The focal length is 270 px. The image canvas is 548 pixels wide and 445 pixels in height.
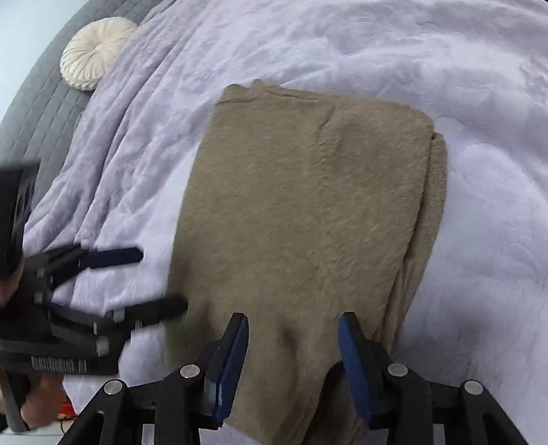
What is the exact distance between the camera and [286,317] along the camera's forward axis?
6.73 inches

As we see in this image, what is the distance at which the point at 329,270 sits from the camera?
0.162 m

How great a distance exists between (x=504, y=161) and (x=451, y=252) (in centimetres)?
8.1

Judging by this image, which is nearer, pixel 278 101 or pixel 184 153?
pixel 278 101

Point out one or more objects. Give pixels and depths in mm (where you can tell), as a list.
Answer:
- round cream cushion [97,53]
- pale lilac blanket [515,217]: 120 mm
- tan fuzzy garment [308,217]: 183 mm

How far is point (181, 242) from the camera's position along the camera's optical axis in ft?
0.809

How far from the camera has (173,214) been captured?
12.76 inches

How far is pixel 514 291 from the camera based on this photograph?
11.1 cm

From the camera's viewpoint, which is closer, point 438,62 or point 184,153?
point 438,62

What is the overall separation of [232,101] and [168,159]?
15.8cm

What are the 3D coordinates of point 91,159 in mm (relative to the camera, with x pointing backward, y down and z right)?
(-552, -174, -469)

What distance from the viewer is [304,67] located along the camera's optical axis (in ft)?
0.857

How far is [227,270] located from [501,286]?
20.2cm

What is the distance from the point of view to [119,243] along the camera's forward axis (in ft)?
1.287

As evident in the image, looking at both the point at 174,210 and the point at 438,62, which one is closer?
the point at 438,62

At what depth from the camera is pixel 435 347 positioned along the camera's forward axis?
0.433ft

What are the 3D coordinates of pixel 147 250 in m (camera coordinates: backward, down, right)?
(-0.339, 0.035, -0.177)

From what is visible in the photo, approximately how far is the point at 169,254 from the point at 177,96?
1.093 ft
